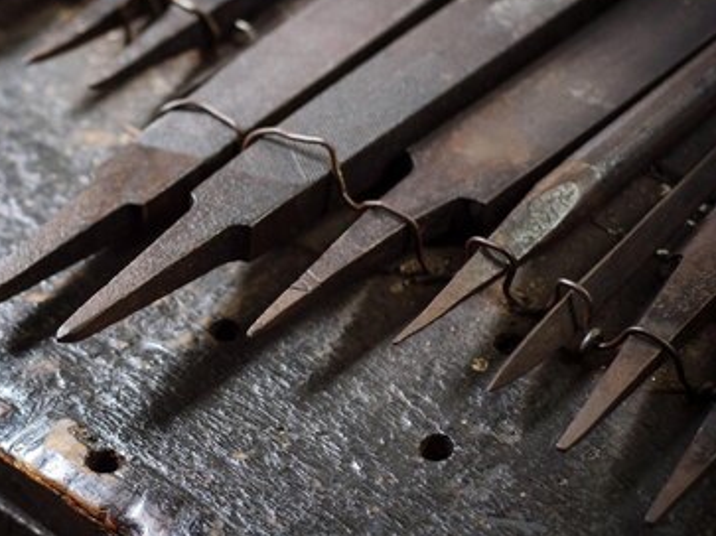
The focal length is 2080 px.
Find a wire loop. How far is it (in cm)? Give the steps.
Location: (344, 184)
Edges: (257, 129), (429, 268)
Span in the image = √((429 − 257)² + (268 − 129)²) = 221 px
Actual span ≈ 6.2 cm
Depth = focal length × actual span ÷ span in the image = 2080 × 6.2 ÷ 221 = 58.4 cm
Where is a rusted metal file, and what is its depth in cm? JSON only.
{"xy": [689, 466], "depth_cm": 51.3}
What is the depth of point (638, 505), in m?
0.53
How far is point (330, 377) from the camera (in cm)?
56.5
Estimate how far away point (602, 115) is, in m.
0.59
